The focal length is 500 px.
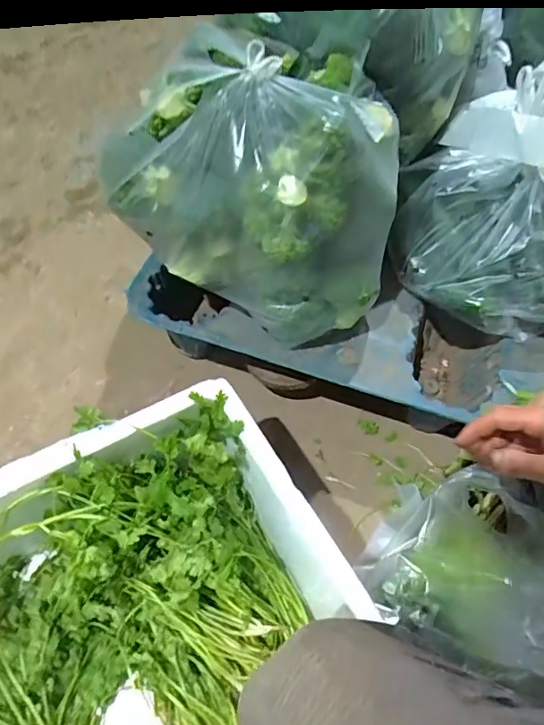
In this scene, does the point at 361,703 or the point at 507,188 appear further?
the point at 507,188

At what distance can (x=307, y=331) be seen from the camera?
26.73 inches

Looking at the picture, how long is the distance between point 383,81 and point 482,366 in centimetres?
43.4

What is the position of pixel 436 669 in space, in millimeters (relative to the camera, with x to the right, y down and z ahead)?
(106, 199, 323)

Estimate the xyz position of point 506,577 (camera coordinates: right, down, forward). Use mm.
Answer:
(246, 225, 522)

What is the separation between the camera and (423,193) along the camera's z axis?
725 millimetres

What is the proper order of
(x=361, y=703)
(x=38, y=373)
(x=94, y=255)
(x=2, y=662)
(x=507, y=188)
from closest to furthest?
(x=361, y=703), (x=2, y=662), (x=507, y=188), (x=38, y=373), (x=94, y=255)

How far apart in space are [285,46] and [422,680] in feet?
2.430

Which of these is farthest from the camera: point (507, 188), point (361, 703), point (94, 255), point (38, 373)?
point (94, 255)

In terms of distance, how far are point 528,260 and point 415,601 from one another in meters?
0.467

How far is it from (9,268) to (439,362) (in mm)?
806

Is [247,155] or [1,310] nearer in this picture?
[247,155]

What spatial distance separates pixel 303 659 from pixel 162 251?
1.698ft

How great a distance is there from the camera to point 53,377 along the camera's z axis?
0.818 meters

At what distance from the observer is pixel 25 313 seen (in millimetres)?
888

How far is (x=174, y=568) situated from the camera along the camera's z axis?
0.522 meters

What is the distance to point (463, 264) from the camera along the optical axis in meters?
0.715

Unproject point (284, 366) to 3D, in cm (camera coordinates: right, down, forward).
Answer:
(1.7, 0.6, 70.8)

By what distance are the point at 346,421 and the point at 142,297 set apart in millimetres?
377

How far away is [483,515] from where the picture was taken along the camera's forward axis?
67.5cm

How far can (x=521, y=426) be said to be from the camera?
458mm

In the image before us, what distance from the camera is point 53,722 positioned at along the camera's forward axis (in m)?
0.513
